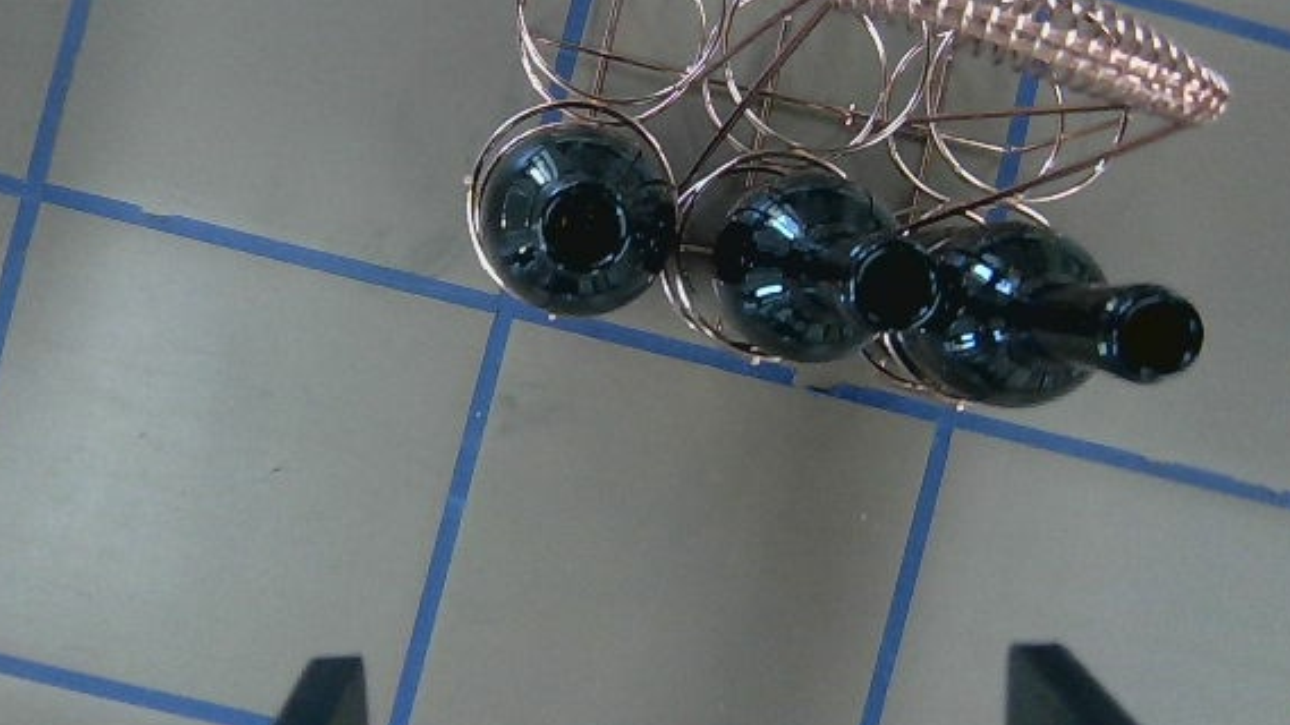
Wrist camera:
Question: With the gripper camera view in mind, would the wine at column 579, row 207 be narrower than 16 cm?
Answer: Yes.

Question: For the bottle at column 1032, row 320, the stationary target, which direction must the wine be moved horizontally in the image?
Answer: Right.

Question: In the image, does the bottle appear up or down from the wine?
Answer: Down.

